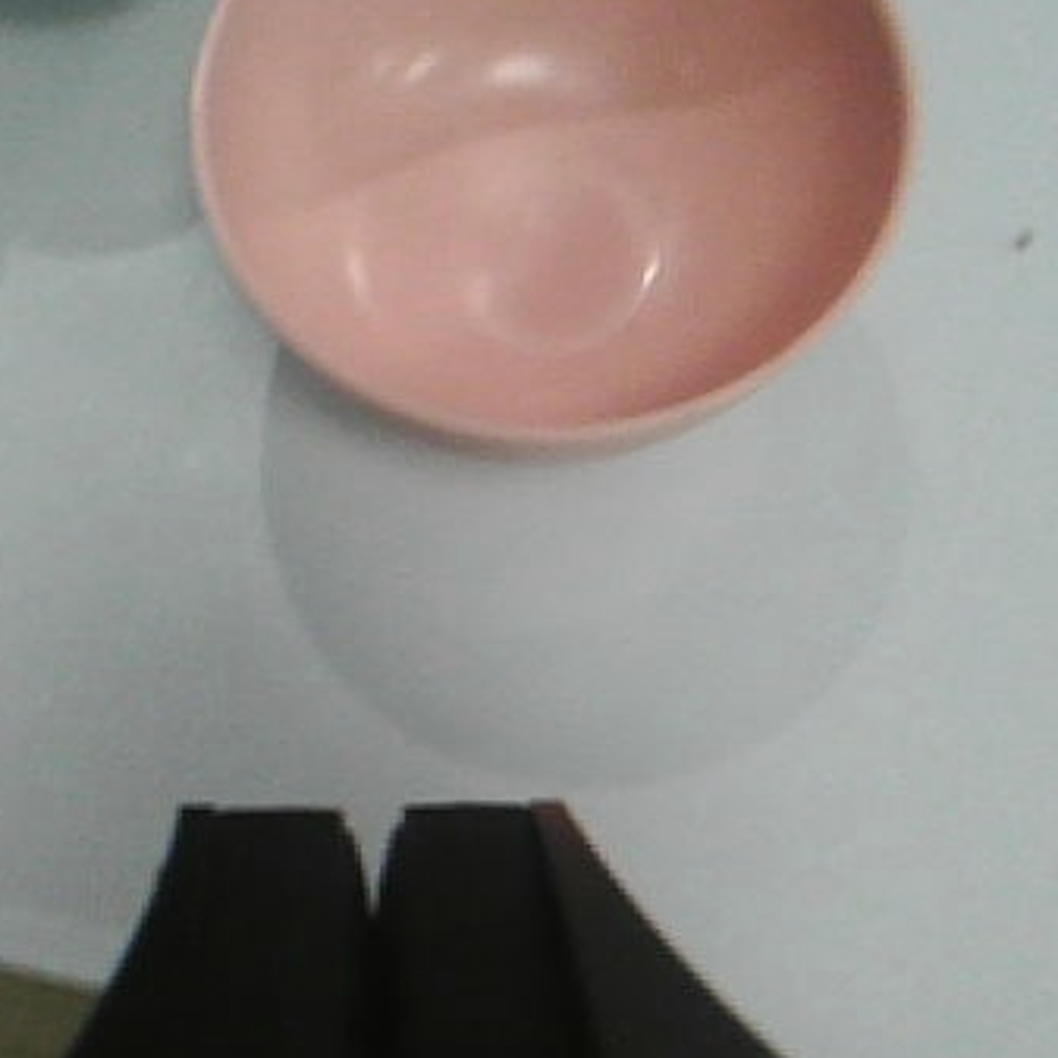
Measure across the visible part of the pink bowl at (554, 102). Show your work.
True span ~ 13.6 cm
Edges: (196, 127), (908, 127)
Apparent span = 908 - 196 = 712 px
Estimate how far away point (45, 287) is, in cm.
34.2
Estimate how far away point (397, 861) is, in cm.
10.2
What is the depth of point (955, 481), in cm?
31.9
